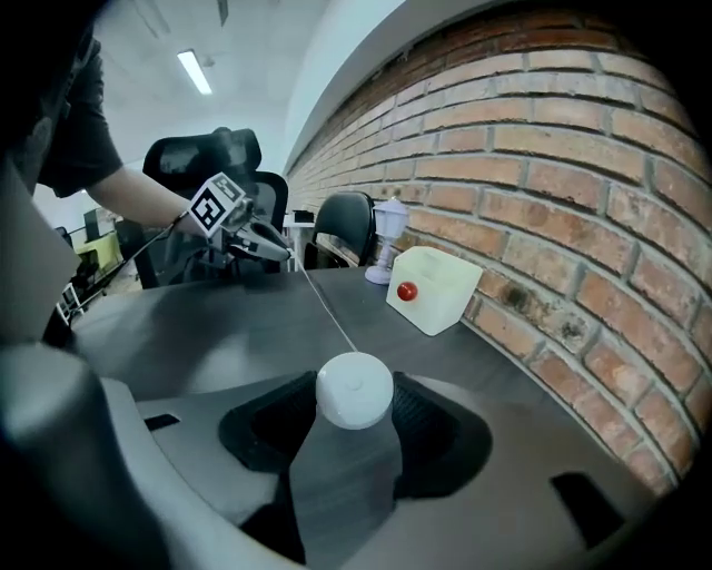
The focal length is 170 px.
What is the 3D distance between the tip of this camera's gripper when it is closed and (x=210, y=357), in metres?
0.178

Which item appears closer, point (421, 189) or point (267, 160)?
point (421, 189)

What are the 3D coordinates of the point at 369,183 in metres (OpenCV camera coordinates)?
(0.046, -0.351, 0.513)

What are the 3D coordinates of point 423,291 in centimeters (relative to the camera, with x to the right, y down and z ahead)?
(9.8, 0.6, 23.5)

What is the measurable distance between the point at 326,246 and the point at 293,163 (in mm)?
1830

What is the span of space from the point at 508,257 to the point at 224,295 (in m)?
0.492

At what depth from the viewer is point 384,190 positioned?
45.3 cm

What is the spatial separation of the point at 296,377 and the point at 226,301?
0.262 meters

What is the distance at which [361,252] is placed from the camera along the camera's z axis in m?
0.516

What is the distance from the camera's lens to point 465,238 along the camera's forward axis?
0.267 meters

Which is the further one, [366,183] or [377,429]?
[366,183]

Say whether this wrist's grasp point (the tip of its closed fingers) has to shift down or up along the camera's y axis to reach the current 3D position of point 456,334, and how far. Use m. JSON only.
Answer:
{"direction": "down", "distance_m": 0.026}

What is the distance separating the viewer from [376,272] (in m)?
0.390

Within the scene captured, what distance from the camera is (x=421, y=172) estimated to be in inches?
12.87

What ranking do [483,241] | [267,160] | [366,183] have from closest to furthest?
[483,241] < [366,183] < [267,160]

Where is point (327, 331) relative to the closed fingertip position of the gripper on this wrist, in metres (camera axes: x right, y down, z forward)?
(-0.033, 0.009, 0.124)

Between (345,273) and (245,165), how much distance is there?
44.8 cm

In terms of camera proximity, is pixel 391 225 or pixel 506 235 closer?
pixel 506 235

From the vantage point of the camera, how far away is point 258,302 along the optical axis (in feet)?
0.878

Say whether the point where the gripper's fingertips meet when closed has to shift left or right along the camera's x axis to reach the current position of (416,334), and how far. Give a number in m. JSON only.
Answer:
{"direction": "right", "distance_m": 0.099}

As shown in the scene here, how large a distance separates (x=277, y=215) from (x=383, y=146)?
15.61 inches

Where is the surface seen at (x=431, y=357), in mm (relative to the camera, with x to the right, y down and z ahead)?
(100, 95, 205)

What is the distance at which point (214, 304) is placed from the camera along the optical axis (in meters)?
0.242

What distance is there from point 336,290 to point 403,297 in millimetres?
144

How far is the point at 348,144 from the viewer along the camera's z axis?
0.609 meters

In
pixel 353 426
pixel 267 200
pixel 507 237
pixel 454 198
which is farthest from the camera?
pixel 267 200

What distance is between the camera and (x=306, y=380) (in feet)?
0.287
